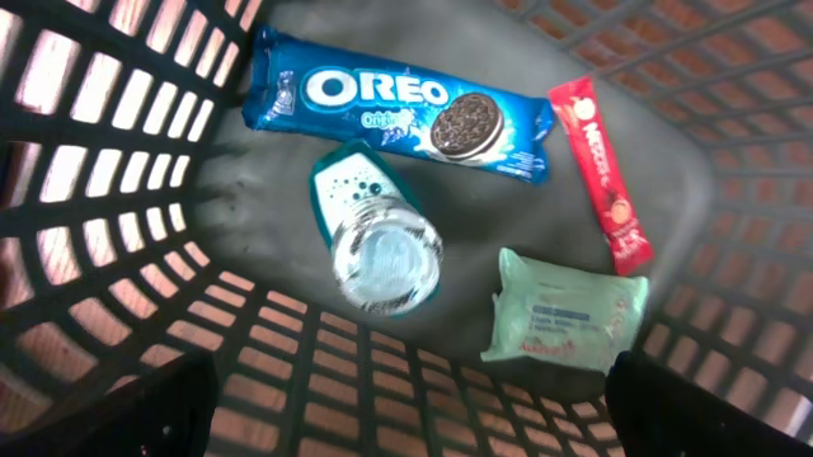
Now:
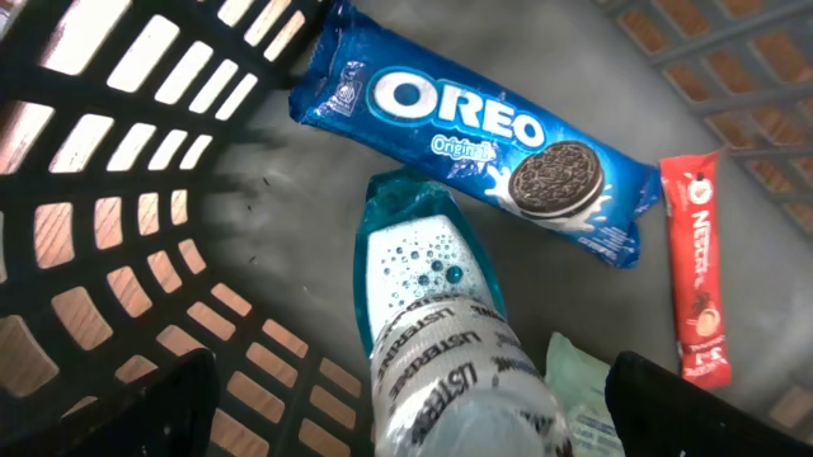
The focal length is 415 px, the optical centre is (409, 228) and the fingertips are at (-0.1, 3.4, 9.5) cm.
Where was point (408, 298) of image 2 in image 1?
[348, 210]
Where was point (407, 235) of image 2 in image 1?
[338, 170]
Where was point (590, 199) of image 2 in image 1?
[496, 134]
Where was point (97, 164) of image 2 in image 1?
[114, 189]
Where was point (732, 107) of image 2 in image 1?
[582, 38]
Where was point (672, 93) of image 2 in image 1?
[541, 37]
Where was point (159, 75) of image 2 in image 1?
[144, 113]
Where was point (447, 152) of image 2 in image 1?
[376, 125]
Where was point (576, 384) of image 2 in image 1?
[526, 283]
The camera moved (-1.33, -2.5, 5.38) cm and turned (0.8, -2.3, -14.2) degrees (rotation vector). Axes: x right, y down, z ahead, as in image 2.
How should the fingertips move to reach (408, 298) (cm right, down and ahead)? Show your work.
Match in image 1: (348, 210)
Lens distortion: small
Corrected for the turn = (348, 210) rotated by (-0.8, 2.3, 14.2) degrees = (370, 204)
Disparity in y = 204 - 298 = -94 px
Pixels from centre = 204 - 228 = -24 px
Depth = (focal length · move down - pixels from centre · move ahead) / disparity = (415 · (-2.5) - (-24) · 5.38) / (-94) = (-1037.5 - (-129.12)) / (-94) = -908.38 / (-94) = 9.7 cm
Right of the camera = (x - centre x) · depth / focal length = (408 - 409) · 9.7 / 415 = 0.0 cm
Down from the camera = (y - centre y) · depth / focal length = (298 - 228) · 9.7 / 415 = 1.6 cm
Offset = (right, down, depth) - fingertips = (0.0, 1.6, 9.7) - (-0.1, 3.4, 9.5) = (0.1, -1.8, 0.2) cm
Between the fingers? maybe
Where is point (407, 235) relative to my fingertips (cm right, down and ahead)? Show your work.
Match in image 1: (338, 170)
Lens distortion: small
Corrected for the turn = (338, 170) rotated by (-0.8, 2.3, 14.2) degrees = (371, 163)
Disparity in y = 163 - 235 = -72 px
Pixels from centre = 163 - 228 = -65 px
Depth = (focal length · move down - pixels from centre · move ahead) / disparity = (415 · (-2.5) - (-65) · 5.38) / (-72) = (-1037.5 - (-349.7)) / (-72) = -687.8 / (-72) = 9.6 cm
Right of the camera = (x - centre x) · depth / focal length = (407 - 409) · 9.6 / 415 = 0.0 cm
Down from the camera = (y - centre y) · depth / focal length = (235 - 228) · 9.6 / 415 = 0.2 cm
Offset = (right, down, depth) - fingertips = (0.0, 0.2, 9.6) - (-0.1, 3.4, 9.5) = (0.1, -3.2, 0.1) cm
Between the fingers? no
